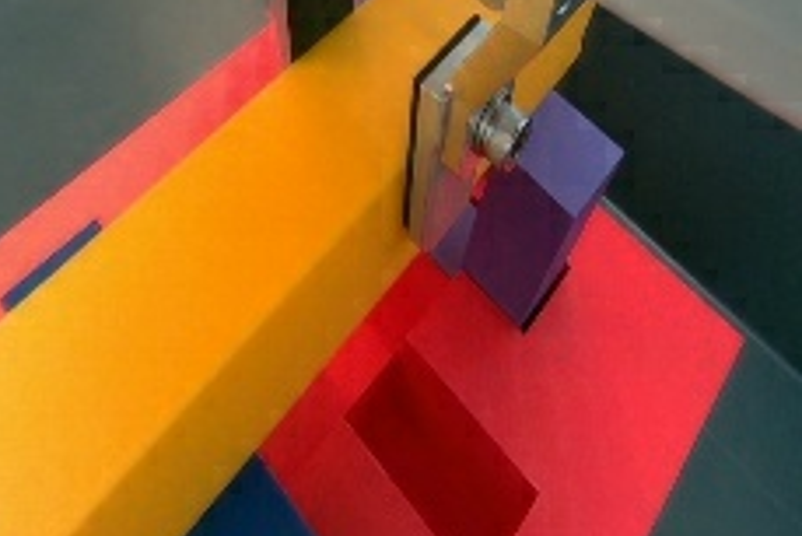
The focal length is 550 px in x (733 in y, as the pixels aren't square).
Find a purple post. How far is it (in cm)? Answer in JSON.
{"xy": [530, 222], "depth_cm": 18.1}
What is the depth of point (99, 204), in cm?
22.6
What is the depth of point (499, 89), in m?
0.104
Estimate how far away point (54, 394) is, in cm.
9.7
